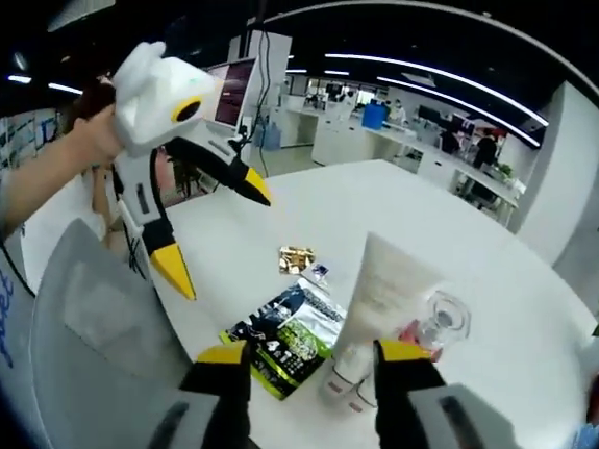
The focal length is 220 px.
For a two-finger grasp, how wide is the gold foil packet at [295, 258]? Round it.

About 6 cm, judging by the image.

distance camera the gold foil packet at [295, 258]
Round it.

Close to 39 cm.

